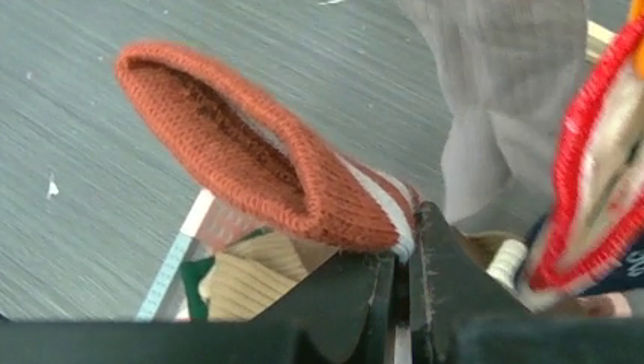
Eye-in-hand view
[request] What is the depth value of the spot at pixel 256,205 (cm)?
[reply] Close to 10.5 cm.
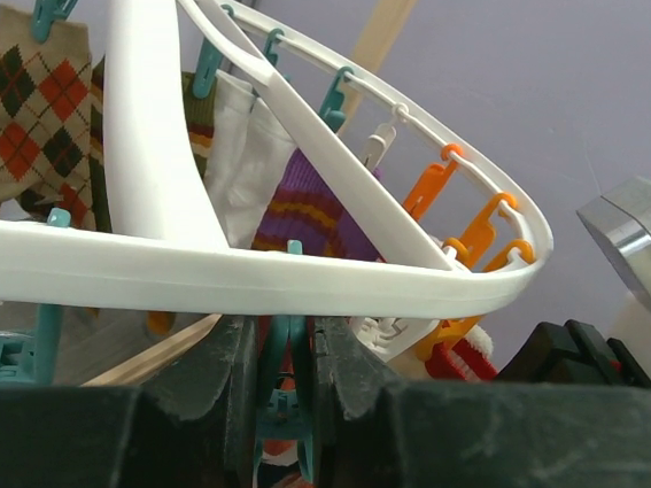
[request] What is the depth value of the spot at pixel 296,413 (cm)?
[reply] Close to 12.2 cm.
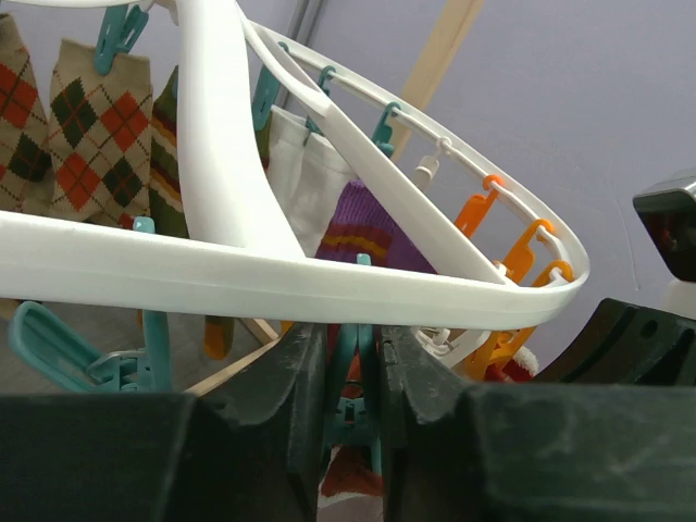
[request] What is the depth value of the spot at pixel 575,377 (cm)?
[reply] Close to 19.3 cm.
